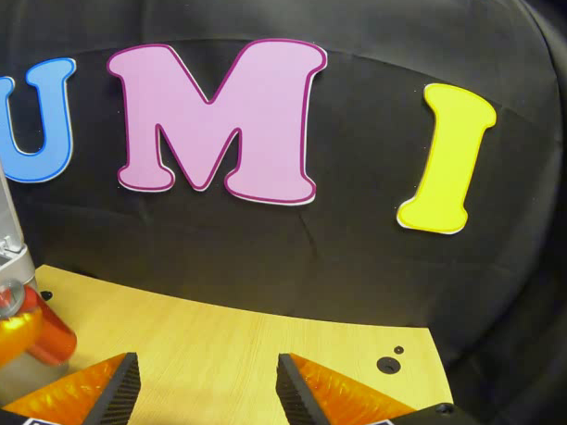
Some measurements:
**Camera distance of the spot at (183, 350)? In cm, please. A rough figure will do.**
The depth is 51 centimetres.

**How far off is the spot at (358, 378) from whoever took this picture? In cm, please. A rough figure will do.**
It's about 50 centimetres away.

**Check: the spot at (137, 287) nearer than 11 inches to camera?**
Nope

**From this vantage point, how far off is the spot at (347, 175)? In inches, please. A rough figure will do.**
Maybe 19 inches.

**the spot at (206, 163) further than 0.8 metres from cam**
Nope

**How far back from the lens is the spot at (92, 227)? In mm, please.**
I'd estimate 558 millimetres.

